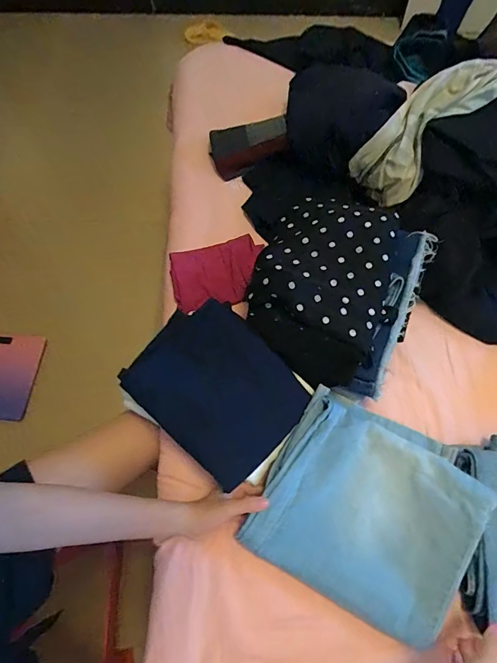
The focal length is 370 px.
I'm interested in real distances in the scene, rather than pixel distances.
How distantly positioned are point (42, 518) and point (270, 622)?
312mm

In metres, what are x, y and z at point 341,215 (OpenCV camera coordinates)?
(0.139, -0.172, 0.565)

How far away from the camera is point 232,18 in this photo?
172.7cm

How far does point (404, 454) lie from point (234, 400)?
25.2 centimetres

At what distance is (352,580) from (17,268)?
138.4cm

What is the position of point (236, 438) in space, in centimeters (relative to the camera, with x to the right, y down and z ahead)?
(-1.5, 14.6, 49.9)

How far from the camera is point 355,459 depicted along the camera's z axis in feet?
1.691

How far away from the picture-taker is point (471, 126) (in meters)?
0.628

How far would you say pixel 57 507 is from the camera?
0.407 metres

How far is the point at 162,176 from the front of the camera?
94.4 centimetres

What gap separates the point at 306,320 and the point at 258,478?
0.228 meters

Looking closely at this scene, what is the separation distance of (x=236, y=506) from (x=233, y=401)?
13.6 centimetres

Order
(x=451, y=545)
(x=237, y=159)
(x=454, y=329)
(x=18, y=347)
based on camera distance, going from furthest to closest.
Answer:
(x=18, y=347) > (x=237, y=159) > (x=454, y=329) > (x=451, y=545)

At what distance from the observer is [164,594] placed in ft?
1.563

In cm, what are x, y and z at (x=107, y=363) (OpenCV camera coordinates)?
(-53.8, 12.9, 144.7)

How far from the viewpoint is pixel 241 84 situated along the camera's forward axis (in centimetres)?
96.8

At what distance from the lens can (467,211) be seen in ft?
2.089

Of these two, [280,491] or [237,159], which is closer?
[280,491]

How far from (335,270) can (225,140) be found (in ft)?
1.306

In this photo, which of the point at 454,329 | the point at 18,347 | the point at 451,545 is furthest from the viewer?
the point at 18,347

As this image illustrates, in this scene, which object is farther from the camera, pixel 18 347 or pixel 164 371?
pixel 18 347

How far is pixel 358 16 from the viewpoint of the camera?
1762 millimetres

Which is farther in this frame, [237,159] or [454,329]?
[237,159]
